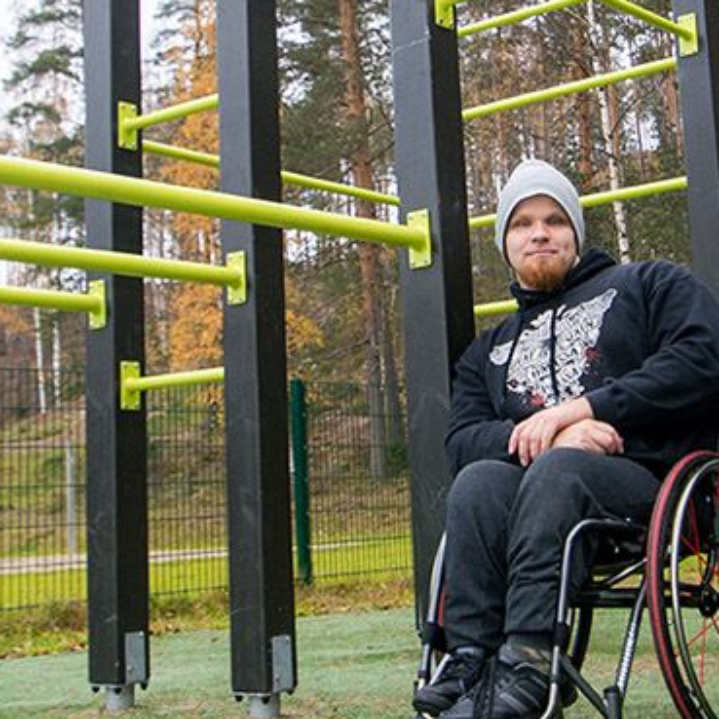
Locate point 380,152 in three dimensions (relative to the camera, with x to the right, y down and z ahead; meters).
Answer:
(0.25, -2.40, 14.61)

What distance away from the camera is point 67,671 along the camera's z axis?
167 inches

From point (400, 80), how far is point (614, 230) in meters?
10.8

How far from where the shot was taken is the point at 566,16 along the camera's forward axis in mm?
13548

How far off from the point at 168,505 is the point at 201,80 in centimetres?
916

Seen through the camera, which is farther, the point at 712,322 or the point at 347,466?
the point at 347,466

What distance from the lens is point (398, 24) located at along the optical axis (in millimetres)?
2793

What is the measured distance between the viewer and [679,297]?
2264mm

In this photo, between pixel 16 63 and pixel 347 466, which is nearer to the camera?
pixel 347 466

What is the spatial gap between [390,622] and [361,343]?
11.2 metres

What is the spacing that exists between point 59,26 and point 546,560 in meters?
18.0

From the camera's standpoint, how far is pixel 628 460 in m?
2.13

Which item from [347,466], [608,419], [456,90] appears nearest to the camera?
[608,419]

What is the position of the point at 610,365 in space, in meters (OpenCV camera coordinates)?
(0.46, 0.01, 2.30)

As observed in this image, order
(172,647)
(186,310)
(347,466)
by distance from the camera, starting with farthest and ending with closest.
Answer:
(186,310), (347,466), (172,647)

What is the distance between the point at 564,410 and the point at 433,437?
54 cm

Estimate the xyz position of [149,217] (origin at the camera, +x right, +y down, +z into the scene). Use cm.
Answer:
(-350, -239, 2133)

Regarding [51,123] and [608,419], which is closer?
[608,419]

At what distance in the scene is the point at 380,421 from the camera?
8702mm

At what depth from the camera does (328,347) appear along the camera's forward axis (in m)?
16.7

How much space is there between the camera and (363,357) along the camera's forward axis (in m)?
16.7

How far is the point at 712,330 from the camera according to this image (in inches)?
86.1

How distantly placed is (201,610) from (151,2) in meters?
12.1
